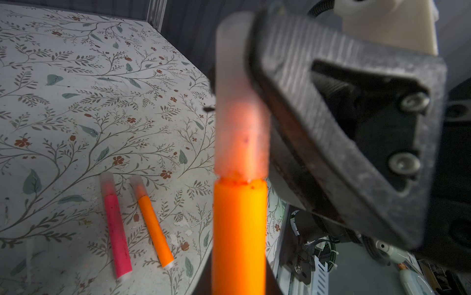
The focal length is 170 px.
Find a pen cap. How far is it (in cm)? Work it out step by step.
Pixel: (136, 181)
Opposite edges: (134, 175), (142, 196)
Size in the image = √((142 - 134)² + (196 - 175)²) = 22 px
Physical size ≈ 3.4 cm
Depth = focal length × physical size / size in the image = 170 × 3.4 / 22 = 26.3 cm
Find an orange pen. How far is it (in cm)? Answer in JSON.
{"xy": [164, 253], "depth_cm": 21.8}
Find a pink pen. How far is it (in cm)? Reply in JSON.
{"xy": [123, 267], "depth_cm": 18.9}
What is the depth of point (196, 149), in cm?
36.6
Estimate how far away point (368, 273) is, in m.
0.427
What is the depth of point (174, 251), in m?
0.236
